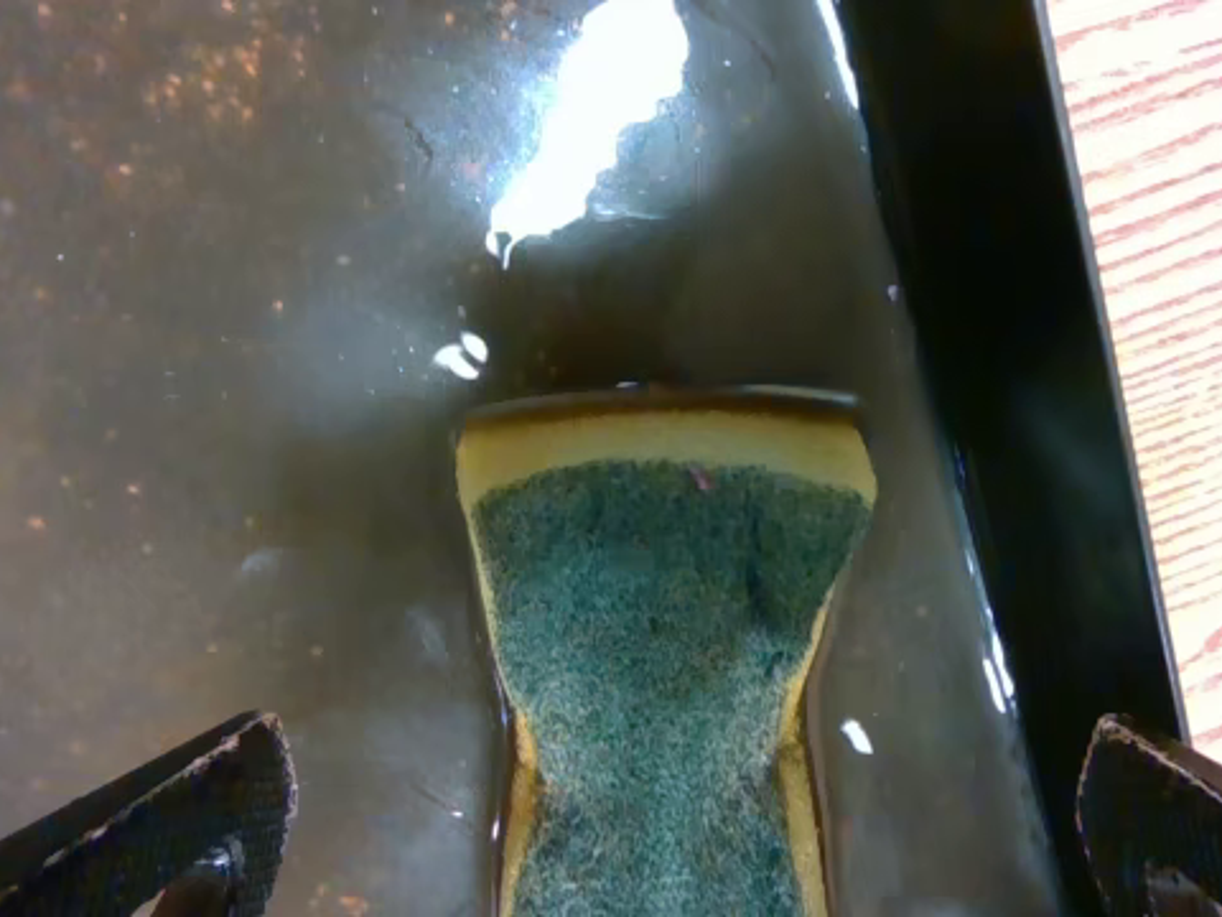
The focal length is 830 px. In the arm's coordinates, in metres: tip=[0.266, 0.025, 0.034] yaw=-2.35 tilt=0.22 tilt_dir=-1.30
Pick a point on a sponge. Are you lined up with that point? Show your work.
Sponge: at (670, 510)
Spot straight below the gripper: (674, 723)
Offset right in the picture ~ -0.001 m
Offset up in the picture ~ 0.028 m
Picture right, in the arm's axes = (cos(yaw), sin(yaw)) = (cos(-2.35), sin(-2.35)) = (-0.703, -0.711)
Picture up, in the arm's axes = (-sin(yaw), cos(yaw)) = (0.711, -0.703)
Move = offset right * picture right + offset up * picture up = -0.001 * (-0.703, -0.711) + 0.028 * (0.711, -0.703) = (0.021, -0.019) m
Target = tip + move = (0.266, 0.025) + (0.021, -0.019) = (0.287, 0.006) m
Length of the move = sqrt(0.021**2 + (-0.019)**2) = 0.028 m
Lined up (within 0.02 m)? 0.028 >= 0.02, so no
